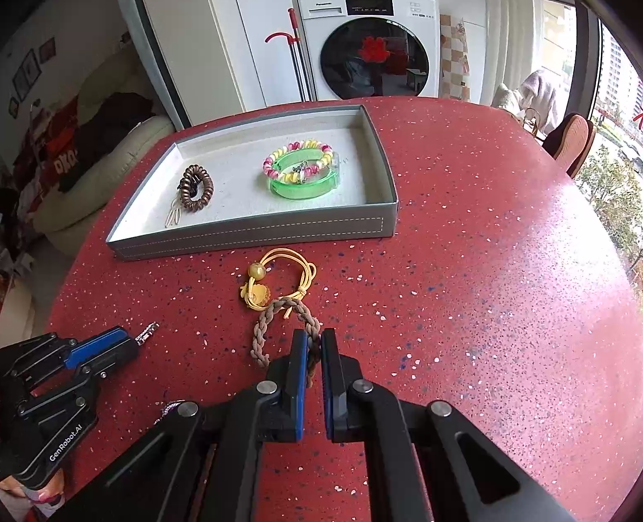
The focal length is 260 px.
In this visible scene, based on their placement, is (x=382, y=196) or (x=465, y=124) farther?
(x=465, y=124)

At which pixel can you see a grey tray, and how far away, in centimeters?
(252, 235), 19.9 centimeters

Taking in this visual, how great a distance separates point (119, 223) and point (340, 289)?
25.8 centimetres

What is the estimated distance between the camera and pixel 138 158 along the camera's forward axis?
706 mm

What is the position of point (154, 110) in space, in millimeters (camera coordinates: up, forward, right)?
(822, 976, -874)

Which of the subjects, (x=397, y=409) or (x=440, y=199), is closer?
(x=397, y=409)

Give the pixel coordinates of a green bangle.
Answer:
[306, 187]

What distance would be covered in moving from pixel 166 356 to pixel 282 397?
5.59 inches

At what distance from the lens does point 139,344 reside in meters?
0.168

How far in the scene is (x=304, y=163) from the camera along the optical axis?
0.807 ft

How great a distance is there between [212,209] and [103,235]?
0.219 meters

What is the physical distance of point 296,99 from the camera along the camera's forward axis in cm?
110.9

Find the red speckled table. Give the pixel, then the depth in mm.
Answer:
(485, 280), 167 mm

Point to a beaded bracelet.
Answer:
(298,160)

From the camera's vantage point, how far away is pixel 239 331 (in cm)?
17.0

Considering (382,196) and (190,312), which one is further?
(382,196)

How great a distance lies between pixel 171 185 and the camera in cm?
30.4

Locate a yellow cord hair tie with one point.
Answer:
(273, 280)

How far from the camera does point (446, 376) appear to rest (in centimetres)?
13.4

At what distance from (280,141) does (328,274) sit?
0.226 metres

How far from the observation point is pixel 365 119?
11.11 inches

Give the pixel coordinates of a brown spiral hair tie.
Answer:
[198, 189]

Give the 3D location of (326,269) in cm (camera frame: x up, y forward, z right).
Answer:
(-0.6, 19.1, 0.4)
